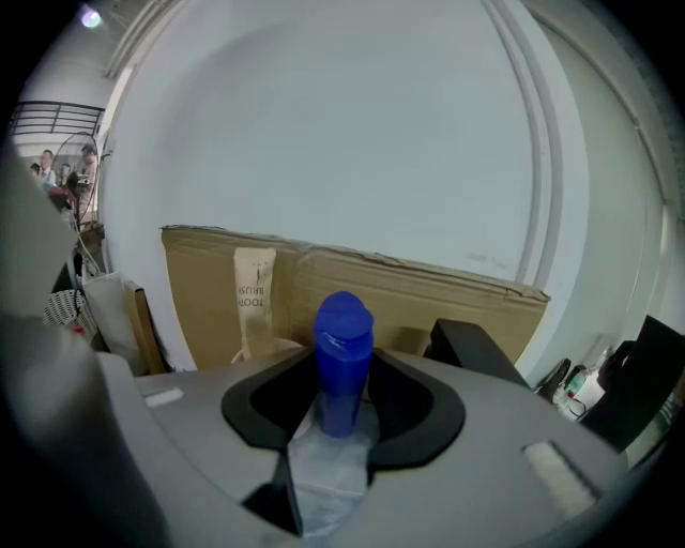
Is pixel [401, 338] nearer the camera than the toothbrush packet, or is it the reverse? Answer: the toothbrush packet
